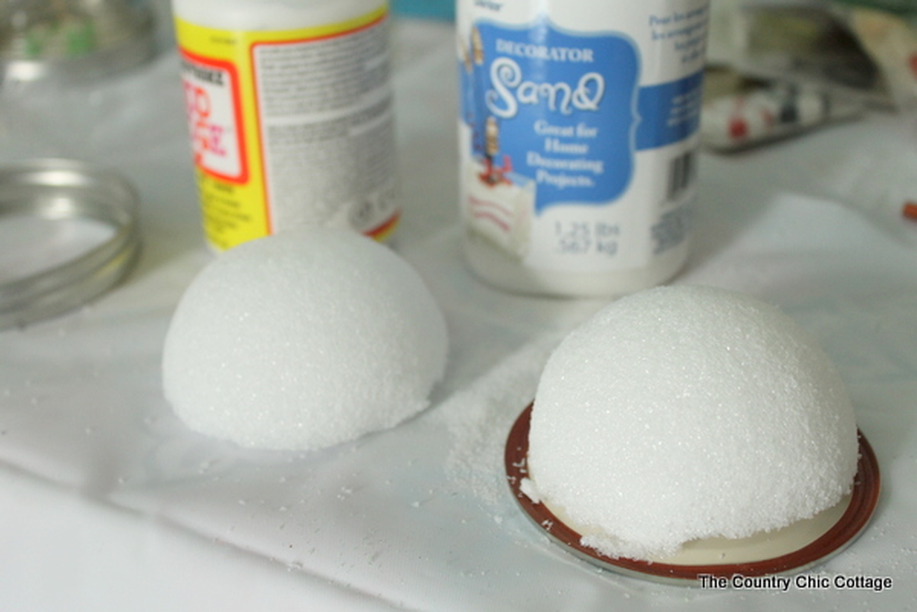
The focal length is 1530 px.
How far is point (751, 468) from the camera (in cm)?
28.7
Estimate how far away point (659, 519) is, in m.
0.29
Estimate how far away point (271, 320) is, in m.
0.33
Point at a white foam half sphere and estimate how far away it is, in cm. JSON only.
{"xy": [688, 421], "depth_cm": 28.9}
